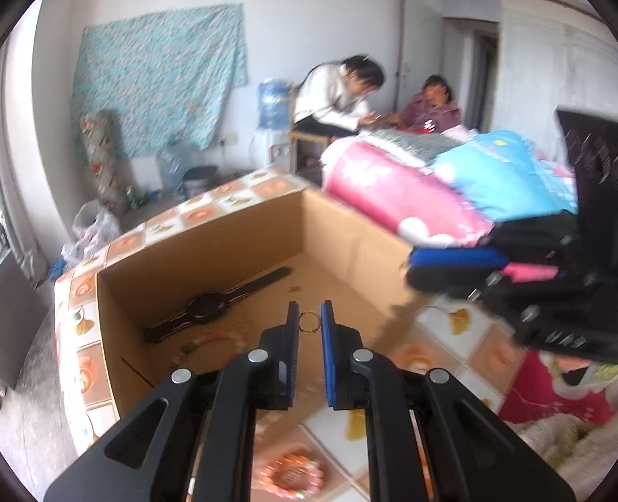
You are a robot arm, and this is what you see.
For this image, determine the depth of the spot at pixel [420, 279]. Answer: Roughly 0.131 m from the viewpoint.
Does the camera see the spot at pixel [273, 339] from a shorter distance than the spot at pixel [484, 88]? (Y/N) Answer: Y.
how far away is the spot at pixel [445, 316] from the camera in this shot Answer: Estimated at 0.296 m.
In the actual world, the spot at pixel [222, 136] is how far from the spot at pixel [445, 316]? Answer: It comes to 1.879 m.
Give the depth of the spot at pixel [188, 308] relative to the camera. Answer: About 0.287 m.
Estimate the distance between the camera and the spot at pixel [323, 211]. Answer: The depth is 0.337 m.
